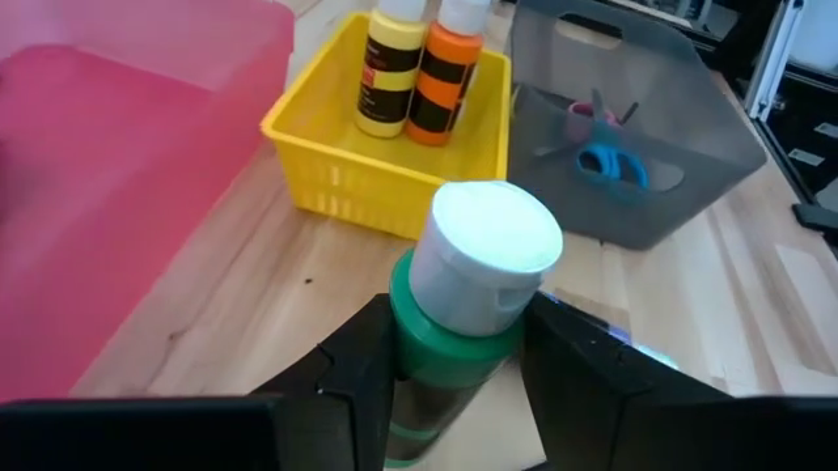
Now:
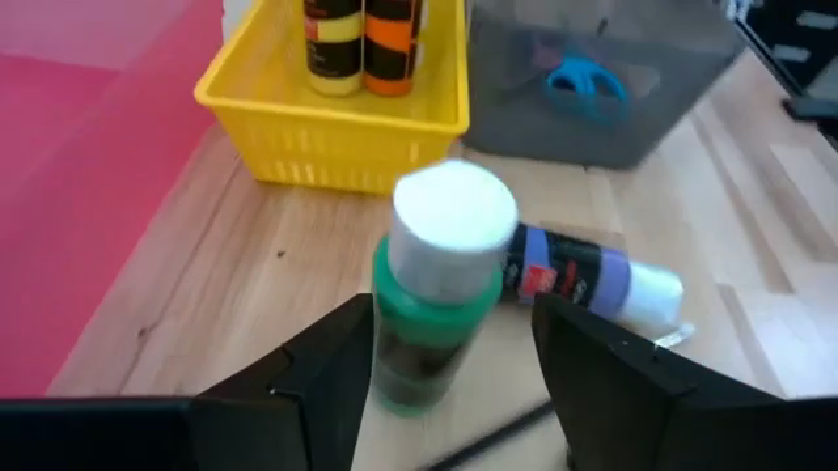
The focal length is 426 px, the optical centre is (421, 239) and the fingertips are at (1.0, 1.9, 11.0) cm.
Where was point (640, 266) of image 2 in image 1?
[642, 347]
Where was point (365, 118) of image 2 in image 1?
[403, 169]
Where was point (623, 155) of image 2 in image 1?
[638, 236]
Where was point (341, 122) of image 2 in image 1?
[380, 169]
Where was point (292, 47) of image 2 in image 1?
[348, 87]
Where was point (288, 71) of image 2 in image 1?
[341, 108]
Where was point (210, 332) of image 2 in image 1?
[235, 345]
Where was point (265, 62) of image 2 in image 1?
[322, 99]
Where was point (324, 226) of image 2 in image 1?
[351, 261]
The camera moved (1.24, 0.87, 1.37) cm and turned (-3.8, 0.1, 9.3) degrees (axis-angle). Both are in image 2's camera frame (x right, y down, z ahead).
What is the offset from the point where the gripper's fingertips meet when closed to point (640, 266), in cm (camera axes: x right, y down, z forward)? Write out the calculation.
Same point in image 1: (642, 347)
Lens distortion: small, but the shift is too small to rely on once the turn is undone
Depth ≈ 17.8 cm
Right of the camera ≈ 9.3 cm
Down from the camera ≈ 1.1 cm
Offset = (right, down, depth) − fingertips = (9.3, 1.1, 17.8) − (1.0, 1.9, 11.0) = (8.3, -0.8, 6.8) cm
Is that point where the fingertips would close? no
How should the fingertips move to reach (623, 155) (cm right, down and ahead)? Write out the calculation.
Same point in image 1: (638, 236)
Lens distortion: small
Corrected for the turn = (638, 236) rotated by (3.8, -0.1, -9.3) degrees = (633, 173)
Disparity in y = 173 − 155 = 18 px
Pixels from centre = 173 − 239 = -66 px
Depth = (focal length × move down − pixels from centre × move ahead) ÷ disparity = (426 × 0.87 − (-66) × 1.37) ÷ 18 = (370.62 − (-90.42)) ÷ 18 = 461.04 ÷ 18 = 25.6 cm
Right of the camera ≈ 12.3 cm
Down from the camera ≈ -5.1 cm
Offset = (right, down, depth) − fingertips = (12.3, -5.1, 25.6) − (1.0, 1.9, 11.0) = (11.3, -7.0, 14.6) cm
Is that point where the fingertips would close? no
